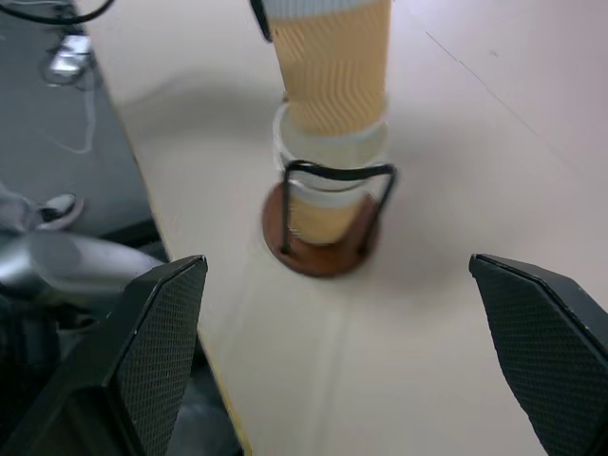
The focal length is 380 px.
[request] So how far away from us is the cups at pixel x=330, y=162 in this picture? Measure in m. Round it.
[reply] About 0.21 meters.
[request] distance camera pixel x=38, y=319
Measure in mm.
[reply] The camera is 379 millimeters from pixel x=38, y=319.
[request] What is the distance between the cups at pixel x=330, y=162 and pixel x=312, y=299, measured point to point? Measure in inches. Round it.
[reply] Around 5 inches.
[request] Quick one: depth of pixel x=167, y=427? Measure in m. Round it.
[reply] Maybe 0.07 meters.
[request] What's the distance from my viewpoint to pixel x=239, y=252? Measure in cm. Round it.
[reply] Roughly 32 centimeters.
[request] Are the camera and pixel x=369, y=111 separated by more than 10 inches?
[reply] no
